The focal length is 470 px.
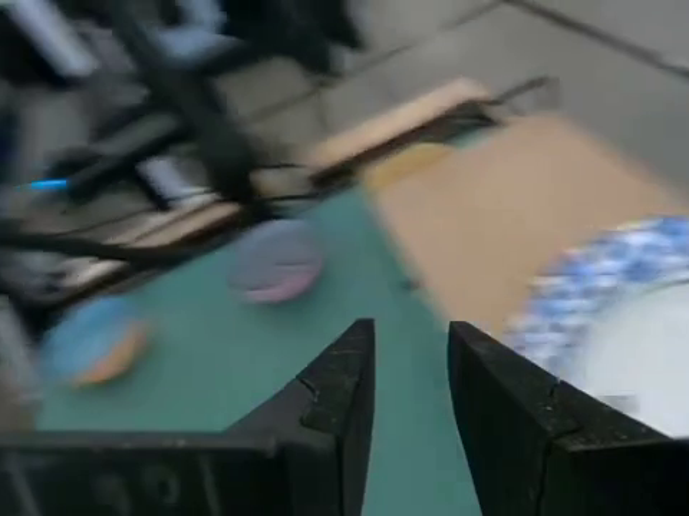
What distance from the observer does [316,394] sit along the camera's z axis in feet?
0.228

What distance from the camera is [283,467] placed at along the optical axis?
0.118ft

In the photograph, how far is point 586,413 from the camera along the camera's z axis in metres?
0.062

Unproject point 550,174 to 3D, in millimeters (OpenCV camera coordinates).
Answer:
(170, -69, 375)

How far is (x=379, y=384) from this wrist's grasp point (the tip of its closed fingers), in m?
0.383

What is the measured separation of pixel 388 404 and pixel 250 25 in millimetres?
349

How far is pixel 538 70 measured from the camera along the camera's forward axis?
2.178 m

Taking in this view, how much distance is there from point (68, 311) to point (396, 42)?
8.600ft

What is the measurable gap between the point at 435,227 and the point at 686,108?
187.3 cm

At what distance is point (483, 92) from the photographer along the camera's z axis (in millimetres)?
756

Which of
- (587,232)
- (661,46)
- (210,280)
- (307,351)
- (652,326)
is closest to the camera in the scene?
(652,326)

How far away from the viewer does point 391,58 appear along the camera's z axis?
2.730m

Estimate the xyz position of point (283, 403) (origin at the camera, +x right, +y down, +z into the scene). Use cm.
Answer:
(-0.9, 2.1, 6.7)

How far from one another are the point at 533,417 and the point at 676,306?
0.236 meters

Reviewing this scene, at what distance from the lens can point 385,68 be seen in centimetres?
266.7

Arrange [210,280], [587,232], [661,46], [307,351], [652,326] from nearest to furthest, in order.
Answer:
1. [652,326]
2. [587,232]
3. [307,351]
4. [210,280]
5. [661,46]

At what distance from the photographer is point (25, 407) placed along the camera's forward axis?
2.161 feet

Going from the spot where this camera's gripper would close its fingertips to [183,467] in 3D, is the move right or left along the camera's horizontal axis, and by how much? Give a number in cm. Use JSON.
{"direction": "left", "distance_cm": 2.8}

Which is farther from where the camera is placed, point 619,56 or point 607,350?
point 619,56

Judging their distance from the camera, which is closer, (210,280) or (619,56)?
(210,280)

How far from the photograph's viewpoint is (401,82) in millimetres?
2496

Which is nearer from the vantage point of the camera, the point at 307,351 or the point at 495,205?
the point at 495,205

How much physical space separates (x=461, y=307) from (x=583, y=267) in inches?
3.85

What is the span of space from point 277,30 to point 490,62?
2.377m

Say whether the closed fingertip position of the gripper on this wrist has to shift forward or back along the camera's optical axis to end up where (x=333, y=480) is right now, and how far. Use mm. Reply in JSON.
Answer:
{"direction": "back", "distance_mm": 52}

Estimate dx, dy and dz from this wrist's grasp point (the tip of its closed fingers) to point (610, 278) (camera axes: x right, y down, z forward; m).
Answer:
(0.130, -0.008, 0.139)

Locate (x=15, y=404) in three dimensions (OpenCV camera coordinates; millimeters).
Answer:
(-465, 208, 675)
